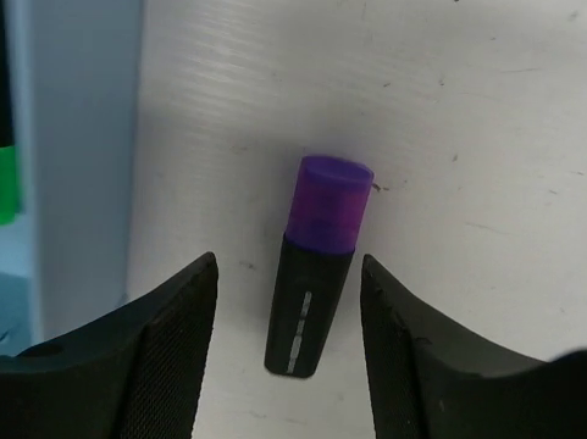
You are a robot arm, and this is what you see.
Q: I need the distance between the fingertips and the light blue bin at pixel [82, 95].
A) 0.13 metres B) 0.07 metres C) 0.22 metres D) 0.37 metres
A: B) 0.07 metres
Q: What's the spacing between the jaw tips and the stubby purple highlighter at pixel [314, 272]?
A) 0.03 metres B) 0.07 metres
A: A) 0.03 metres
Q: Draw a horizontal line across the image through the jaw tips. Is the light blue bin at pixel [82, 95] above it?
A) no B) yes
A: B) yes
